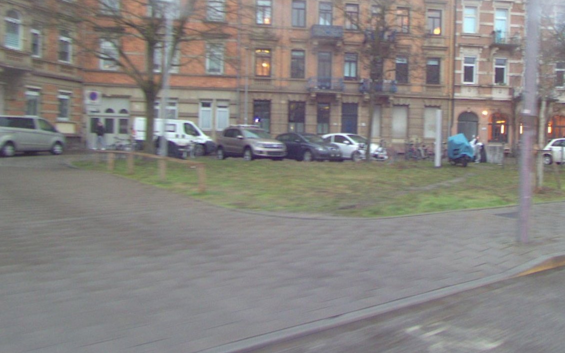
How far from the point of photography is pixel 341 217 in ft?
27.3

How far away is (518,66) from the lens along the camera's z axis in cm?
3685

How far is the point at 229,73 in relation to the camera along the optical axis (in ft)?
114

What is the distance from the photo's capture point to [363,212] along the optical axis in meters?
9.00

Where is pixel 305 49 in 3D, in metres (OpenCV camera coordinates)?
(1.70, -8.77, 35.10)

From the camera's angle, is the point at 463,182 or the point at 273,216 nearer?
the point at 273,216

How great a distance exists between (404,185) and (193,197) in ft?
20.7

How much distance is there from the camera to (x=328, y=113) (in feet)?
128

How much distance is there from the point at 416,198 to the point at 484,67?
29.3 m

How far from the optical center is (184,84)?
113 ft

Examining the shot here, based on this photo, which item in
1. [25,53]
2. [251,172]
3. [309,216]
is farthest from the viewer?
[25,53]

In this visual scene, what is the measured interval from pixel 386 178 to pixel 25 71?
22552 mm

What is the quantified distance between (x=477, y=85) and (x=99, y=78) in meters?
27.3

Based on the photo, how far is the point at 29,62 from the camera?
2845 cm

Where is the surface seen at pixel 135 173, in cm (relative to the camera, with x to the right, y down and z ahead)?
(-428, -11, 1491)

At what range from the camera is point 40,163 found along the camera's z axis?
20.5 m

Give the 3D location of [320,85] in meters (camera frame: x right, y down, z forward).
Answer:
(2.72, -6.21, 34.71)

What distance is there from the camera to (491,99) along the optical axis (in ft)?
121

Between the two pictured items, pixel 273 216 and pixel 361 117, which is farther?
pixel 361 117

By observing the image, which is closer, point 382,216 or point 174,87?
point 382,216

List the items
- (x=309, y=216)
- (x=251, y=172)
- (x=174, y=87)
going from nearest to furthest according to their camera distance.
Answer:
(x=309, y=216) < (x=251, y=172) < (x=174, y=87)

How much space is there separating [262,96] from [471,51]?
53.1 ft

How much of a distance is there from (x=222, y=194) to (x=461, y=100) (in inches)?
1193
